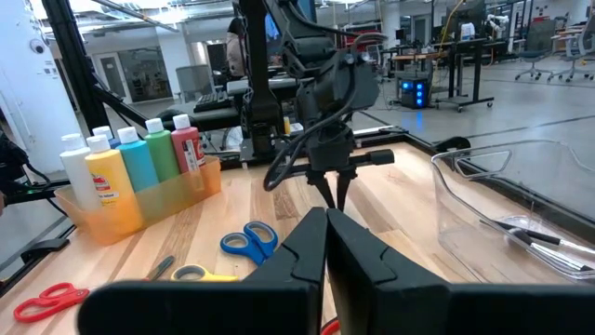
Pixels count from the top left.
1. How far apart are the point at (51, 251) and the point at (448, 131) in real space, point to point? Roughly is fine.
3.7m or so.
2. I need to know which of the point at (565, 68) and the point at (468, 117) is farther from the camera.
the point at (565, 68)
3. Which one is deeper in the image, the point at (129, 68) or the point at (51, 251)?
The point at (129, 68) is farther.
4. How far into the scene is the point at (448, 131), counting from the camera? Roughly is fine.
Around 3.5m.
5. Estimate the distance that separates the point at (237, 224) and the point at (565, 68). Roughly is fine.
Best guess: 6.3m.
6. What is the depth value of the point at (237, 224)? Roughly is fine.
The point at (237, 224) sits about 0.5m away.
